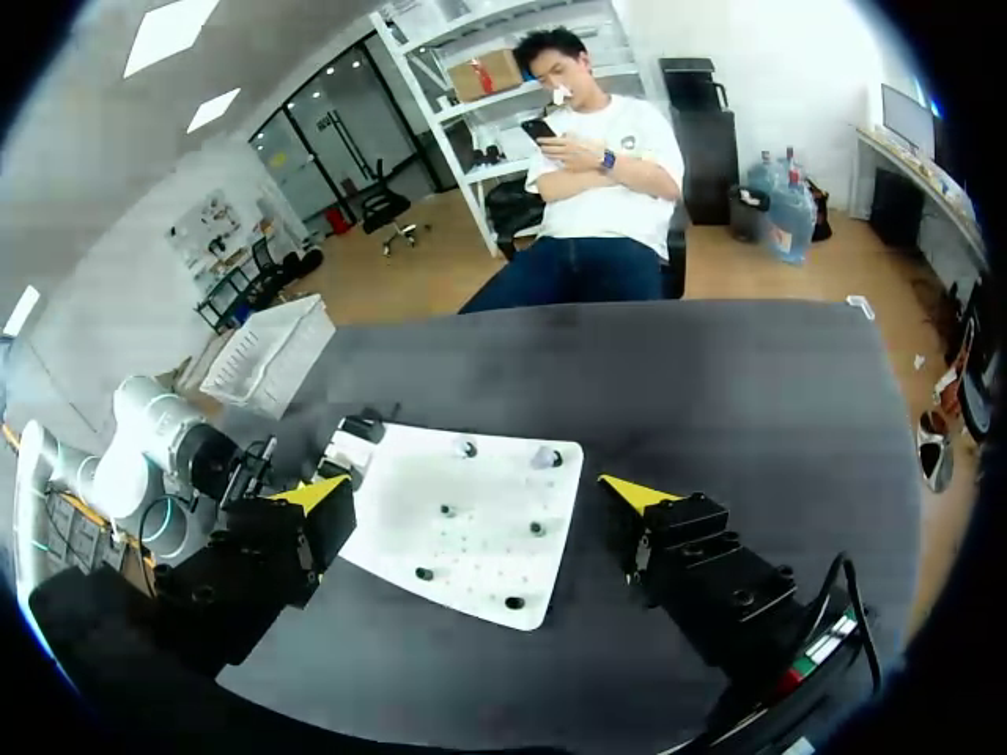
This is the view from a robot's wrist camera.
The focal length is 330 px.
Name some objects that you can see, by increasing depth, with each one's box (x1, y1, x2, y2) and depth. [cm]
white perforated board: [326, 425, 584, 631], 25.4 cm
white plastic basket: [200, 294, 335, 418], 47.9 cm
black cabinet: [672, 110, 740, 225], 117.1 cm
white metal shelf: [464, 159, 530, 184], 166.4 cm
black office chair: [362, 159, 417, 256], 250.5 cm
black office chair: [249, 238, 296, 311], 282.8 cm

